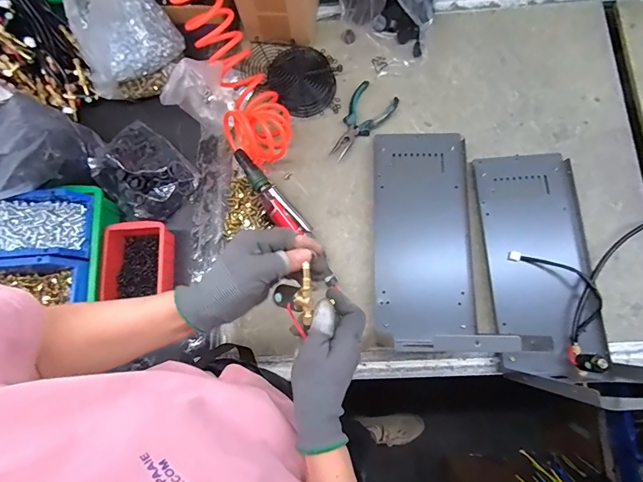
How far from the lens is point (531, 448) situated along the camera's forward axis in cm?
113.4

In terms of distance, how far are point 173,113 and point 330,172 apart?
0.315 metres

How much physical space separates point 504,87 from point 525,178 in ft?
0.593

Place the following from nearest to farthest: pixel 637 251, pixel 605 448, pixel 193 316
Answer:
pixel 193 316, pixel 637 251, pixel 605 448

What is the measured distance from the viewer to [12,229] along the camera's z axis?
0.577 metres

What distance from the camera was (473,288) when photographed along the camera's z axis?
0.605 m

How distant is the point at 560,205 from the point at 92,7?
2.687 ft

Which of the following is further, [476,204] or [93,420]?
[476,204]

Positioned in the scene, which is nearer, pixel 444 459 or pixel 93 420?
pixel 93 420

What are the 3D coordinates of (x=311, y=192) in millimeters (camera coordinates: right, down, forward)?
(-17, -85, 660)

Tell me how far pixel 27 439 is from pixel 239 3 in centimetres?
66.3

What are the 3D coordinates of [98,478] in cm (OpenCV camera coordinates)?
(-12.4, 13.2, 21.0)

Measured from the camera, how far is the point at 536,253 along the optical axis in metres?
0.604

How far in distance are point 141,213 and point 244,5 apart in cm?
39.1

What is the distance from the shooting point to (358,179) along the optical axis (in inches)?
25.82

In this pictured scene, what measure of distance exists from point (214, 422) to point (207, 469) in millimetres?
45

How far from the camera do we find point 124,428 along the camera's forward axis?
0.816 ft

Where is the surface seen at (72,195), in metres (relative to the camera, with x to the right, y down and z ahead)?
(-0.388, -0.071, 0.592)

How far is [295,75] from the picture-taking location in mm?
679

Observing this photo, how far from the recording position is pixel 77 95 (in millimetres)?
700

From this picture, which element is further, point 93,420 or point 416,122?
point 416,122

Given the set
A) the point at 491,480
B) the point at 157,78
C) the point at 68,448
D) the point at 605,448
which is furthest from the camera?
the point at 491,480

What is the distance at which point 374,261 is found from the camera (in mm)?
628
